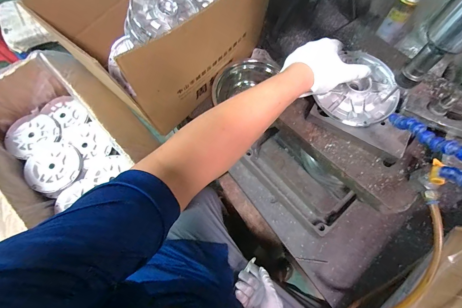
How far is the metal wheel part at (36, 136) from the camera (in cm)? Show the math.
Opposite edges: (6, 149), (54, 120)
Actual span ~ 15.9 cm
Span in the image = sqrt((54 - 6)**2 + (149 - 120)**2) = 56 px
Focal length ~ 250 px
Distance from the camera = focal length * actual span / span in the image = 250 * 15.9 / 56 = 71.0 cm
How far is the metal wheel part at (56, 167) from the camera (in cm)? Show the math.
Opposite edges: (30, 187), (75, 148)
Actual span ~ 16.2 cm
Span in the image = sqrt((75 - 30)**2 + (187 - 148)**2) = 60 px
Distance from the camera = focal length * actual span / span in the image = 250 * 16.2 / 60 = 67.5 cm
